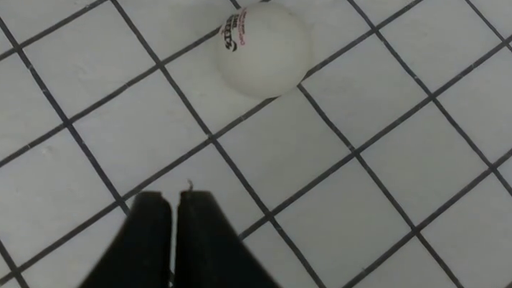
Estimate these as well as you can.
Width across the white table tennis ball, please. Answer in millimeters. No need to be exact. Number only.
38
